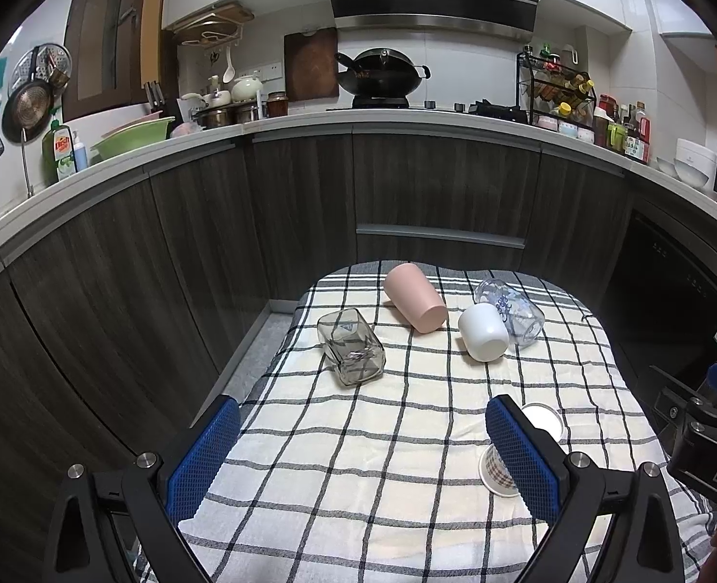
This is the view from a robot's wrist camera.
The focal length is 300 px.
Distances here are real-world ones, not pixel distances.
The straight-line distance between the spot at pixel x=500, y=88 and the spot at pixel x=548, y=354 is 52.1 inches.
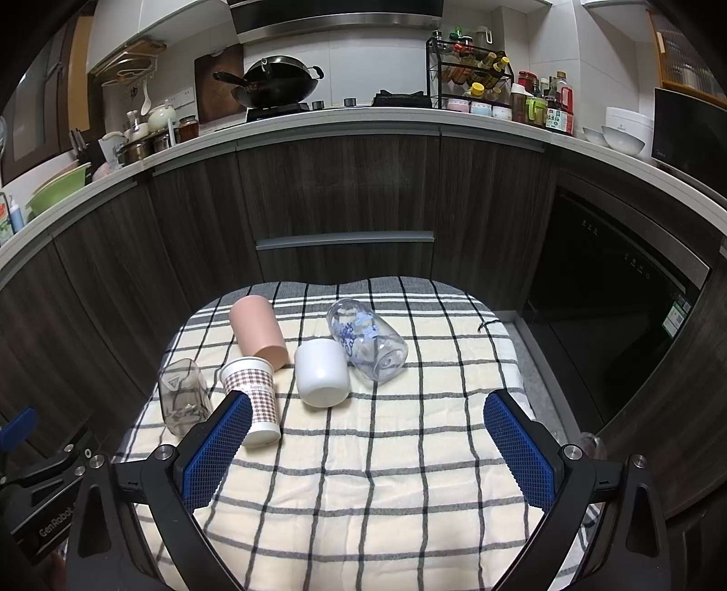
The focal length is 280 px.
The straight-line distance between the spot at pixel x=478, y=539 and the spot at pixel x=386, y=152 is 33.5 inches.
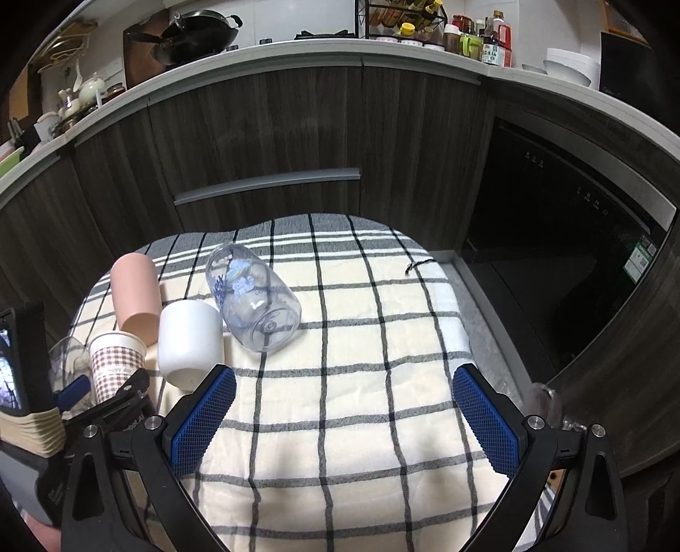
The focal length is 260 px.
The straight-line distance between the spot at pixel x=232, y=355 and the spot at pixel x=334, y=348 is 4.2 inches.
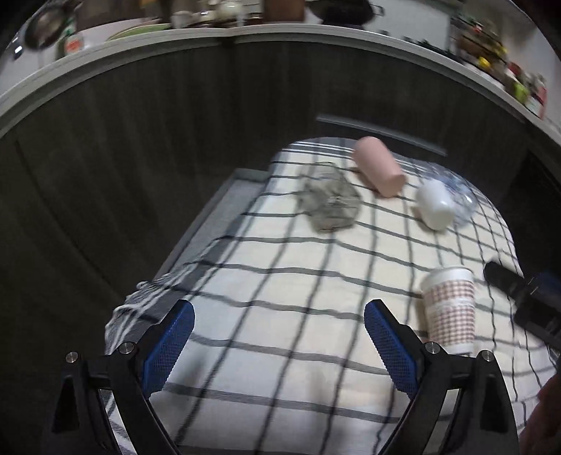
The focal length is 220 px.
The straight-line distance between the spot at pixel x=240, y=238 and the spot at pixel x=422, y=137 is 34.7 inches.
